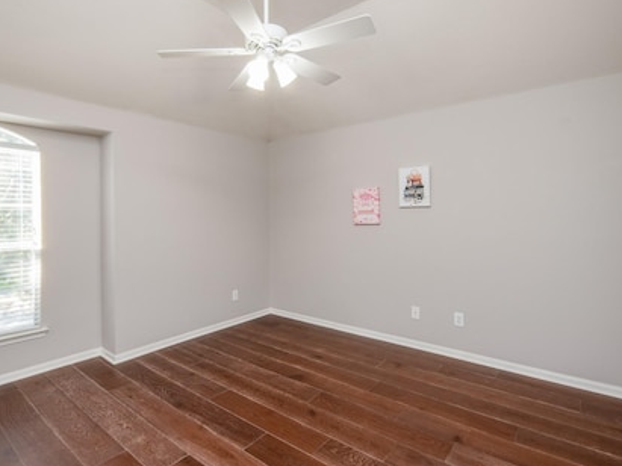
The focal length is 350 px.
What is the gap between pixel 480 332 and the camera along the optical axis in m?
3.58

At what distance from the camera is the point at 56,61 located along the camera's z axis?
2356 mm

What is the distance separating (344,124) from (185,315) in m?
2.87

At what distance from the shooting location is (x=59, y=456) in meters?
1.86

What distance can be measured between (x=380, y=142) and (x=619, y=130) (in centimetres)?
183

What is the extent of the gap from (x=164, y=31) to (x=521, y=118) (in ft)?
9.95

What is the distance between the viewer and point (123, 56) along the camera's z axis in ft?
8.42

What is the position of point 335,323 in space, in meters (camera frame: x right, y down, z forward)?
(0.23, 1.09, 4.43)

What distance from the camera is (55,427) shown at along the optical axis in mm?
2109

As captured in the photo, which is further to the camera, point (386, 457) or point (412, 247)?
point (412, 247)

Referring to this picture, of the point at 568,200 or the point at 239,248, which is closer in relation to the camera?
the point at 568,200

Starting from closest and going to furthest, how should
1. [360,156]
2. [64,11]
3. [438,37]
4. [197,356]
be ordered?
[64,11] → [438,37] → [197,356] → [360,156]

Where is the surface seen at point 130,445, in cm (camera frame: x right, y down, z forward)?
(-112, 130, 202)

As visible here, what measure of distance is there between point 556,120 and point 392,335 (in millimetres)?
2439

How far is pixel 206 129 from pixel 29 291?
2497mm

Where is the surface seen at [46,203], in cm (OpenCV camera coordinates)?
(-242, -27, 283)

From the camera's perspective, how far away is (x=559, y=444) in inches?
95.2

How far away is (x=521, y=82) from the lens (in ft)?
10.6

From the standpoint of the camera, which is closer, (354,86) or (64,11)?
(64,11)

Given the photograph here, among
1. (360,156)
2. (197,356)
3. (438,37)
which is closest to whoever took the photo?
(438,37)

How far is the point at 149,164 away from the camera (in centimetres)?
342

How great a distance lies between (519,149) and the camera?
338cm

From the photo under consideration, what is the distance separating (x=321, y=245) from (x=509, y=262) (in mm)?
1924
